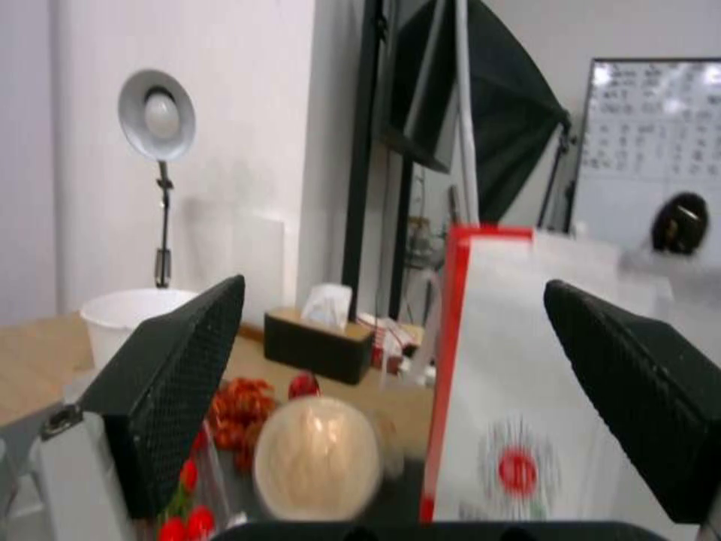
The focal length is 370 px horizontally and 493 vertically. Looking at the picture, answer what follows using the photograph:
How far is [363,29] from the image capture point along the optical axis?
871 millimetres

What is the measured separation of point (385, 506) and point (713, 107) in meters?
2.469

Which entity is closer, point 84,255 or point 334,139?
point 334,139

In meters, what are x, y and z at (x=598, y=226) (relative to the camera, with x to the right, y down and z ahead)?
(1.404, -0.200, 2.125)

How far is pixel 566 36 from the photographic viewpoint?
87.16 inches

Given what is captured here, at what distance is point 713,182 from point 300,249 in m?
2.303

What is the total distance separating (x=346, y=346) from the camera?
0.714 metres

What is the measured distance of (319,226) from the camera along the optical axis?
3.082 feet

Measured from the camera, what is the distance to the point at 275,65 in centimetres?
83.9

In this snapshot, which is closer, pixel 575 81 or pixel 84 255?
pixel 84 255

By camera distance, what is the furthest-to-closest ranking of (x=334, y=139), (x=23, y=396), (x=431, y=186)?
(x=431, y=186) > (x=334, y=139) > (x=23, y=396)

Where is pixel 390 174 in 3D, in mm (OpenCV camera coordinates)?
(119, -288, 1446)

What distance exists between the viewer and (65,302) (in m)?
1.184

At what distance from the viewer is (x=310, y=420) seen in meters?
0.497

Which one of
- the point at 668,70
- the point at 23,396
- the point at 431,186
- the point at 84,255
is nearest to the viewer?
the point at 23,396

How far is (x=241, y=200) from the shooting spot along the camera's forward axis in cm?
89.3

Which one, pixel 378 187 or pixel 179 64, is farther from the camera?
pixel 378 187

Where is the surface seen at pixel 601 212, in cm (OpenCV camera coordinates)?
(141.5, -26.2, 211.3)

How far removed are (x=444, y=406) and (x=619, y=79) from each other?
2.469m

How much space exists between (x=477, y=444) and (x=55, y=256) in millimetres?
1425

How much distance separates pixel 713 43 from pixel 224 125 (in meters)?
2.532

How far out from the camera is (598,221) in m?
2.122

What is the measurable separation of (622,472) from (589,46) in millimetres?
2606
